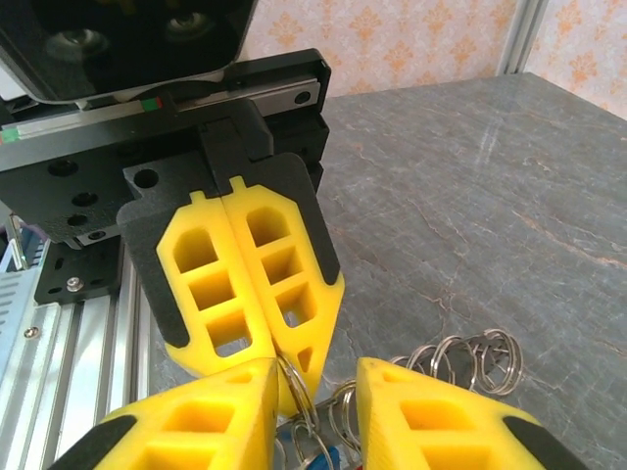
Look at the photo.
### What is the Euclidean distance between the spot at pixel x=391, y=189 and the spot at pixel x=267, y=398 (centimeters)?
roughly 40.8 cm

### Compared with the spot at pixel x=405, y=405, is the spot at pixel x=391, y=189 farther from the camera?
yes

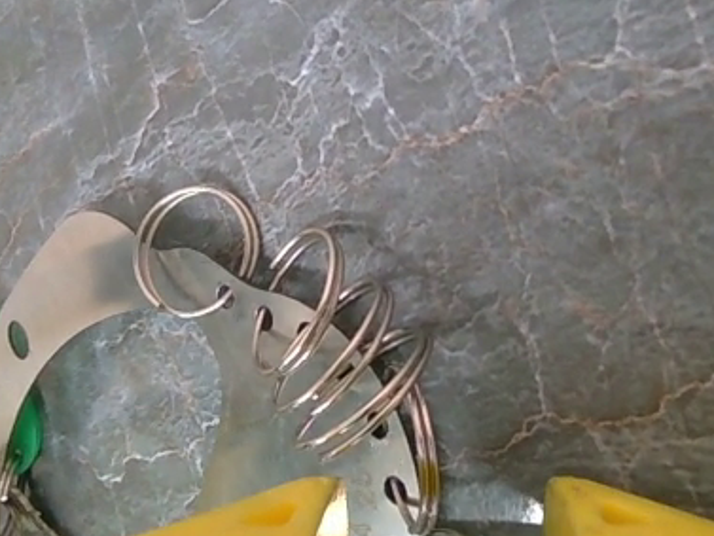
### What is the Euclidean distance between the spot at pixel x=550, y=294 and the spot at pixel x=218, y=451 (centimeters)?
roughly 8.0 cm

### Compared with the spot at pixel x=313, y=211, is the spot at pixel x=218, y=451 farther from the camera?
yes

